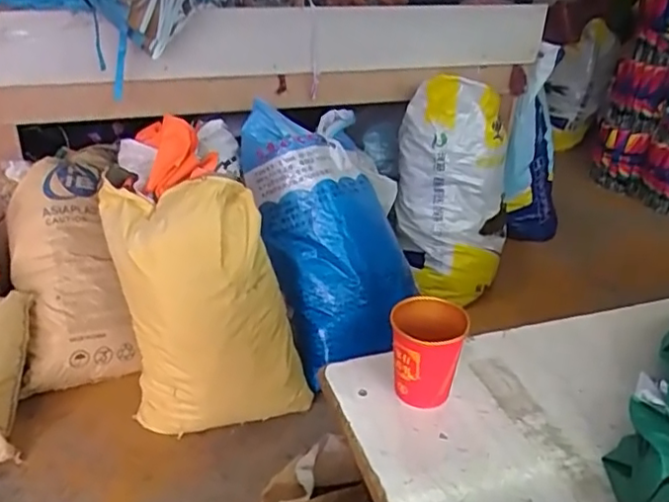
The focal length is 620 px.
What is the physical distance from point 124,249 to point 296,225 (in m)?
0.452

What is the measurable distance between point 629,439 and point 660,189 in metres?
2.306

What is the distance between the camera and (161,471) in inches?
57.25

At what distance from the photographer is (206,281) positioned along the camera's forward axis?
53.59 inches

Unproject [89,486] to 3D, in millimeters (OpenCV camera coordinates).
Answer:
(-552, 530, 1407)

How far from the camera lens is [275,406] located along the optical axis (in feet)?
4.912

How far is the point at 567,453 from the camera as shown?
54.6 cm

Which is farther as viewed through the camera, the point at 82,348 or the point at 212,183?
the point at 82,348

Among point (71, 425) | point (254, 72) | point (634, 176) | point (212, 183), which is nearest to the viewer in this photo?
point (212, 183)

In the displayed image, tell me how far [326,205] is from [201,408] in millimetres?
597

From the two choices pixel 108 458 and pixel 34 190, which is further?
pixel 34 190

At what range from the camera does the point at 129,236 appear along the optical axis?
4.589 feet

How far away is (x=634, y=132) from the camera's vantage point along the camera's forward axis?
2.565 meters

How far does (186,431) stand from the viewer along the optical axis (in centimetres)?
149.6

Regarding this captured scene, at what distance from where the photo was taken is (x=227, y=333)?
142.1 cm

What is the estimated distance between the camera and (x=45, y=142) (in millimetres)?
1810

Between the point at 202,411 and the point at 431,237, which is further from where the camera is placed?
the point at 431,237

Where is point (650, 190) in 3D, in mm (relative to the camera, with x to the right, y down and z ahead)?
(1288, -248, 2544)

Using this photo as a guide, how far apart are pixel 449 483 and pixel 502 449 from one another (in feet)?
0.213

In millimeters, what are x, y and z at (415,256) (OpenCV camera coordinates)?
(264, 18, 2035)

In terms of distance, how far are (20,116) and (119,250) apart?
1.735 feet

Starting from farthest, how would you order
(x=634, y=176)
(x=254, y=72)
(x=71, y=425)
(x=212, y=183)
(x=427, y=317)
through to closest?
(x=634, y=176)
(x=254, y=72)
(x=71, y=425)
(x=212, y=183)
(x=427, y=317)

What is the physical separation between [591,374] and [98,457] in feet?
4.070
